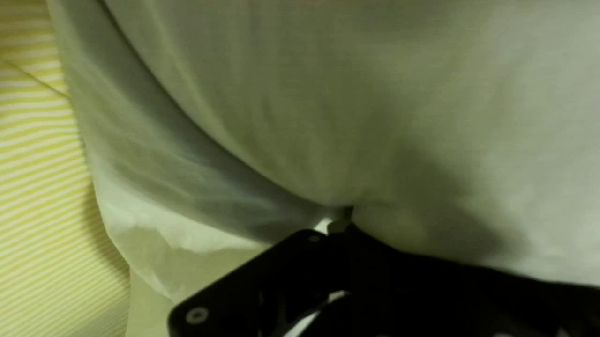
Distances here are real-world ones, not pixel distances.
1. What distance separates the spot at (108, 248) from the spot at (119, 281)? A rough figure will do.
~52 mm.
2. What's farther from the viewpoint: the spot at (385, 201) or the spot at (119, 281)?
The spot at (119, 281).
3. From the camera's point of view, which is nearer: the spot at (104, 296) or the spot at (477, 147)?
The spot at (477, 147).
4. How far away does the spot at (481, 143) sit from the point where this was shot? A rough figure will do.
~80 mm.
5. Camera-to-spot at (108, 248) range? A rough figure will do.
~309 mm.
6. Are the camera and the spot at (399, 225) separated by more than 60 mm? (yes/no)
Yes.
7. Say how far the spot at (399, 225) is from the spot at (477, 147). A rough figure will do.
~35 mm.
